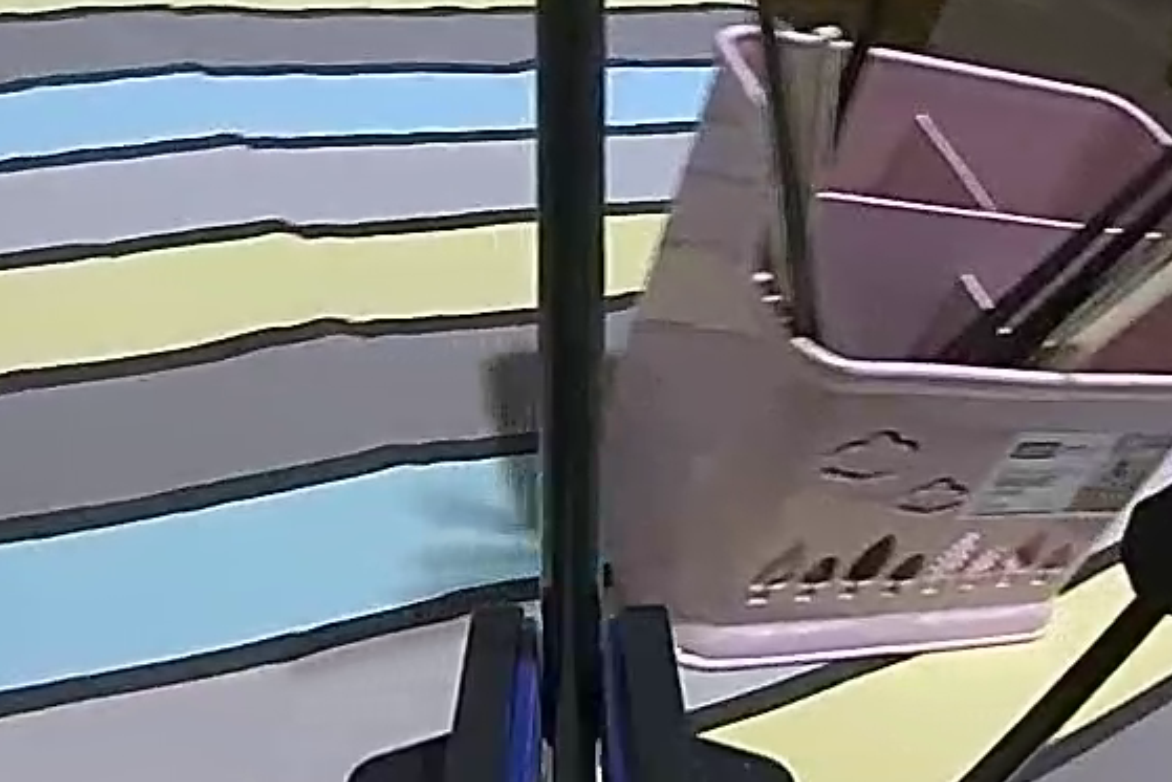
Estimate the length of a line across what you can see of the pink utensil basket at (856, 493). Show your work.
True size ~ 17.2 cm
Edges: (870, 654), (984, 69)
Size in the image = sqrt((984 - 870)**2 + (654 - 69)**2) = 596 px
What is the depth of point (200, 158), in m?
0.446
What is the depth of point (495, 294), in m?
0.435
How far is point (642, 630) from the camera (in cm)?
11.5
